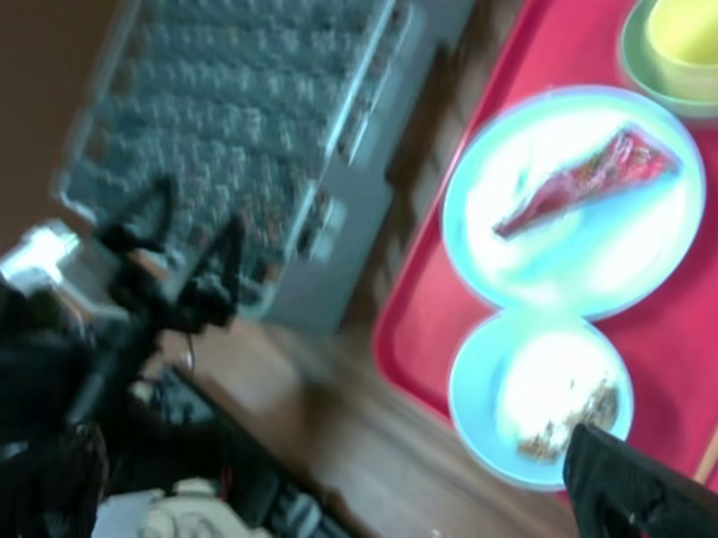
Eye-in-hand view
(1) The large white plate located at [581, 266] would linger in the frame longest under a pan in which direction, left or right?
A. left B. right
Solution: B
(2) Does a leftward nudge carry the red tray located at [684, 336] toward the centre or away from the centre of the image?
A. toward the centre B. away from the centre
Solution: A
(3) Where would you grab the red tray located at [684, 336], its left or right side, to pull it in toward the middle of the image?
A. right B. left
Solution: B
(4) If the large white plate located at [581, 266] were pushed to the left in the image, would it end up nearer the photo's centre?
A. no B. yes
Solution: B
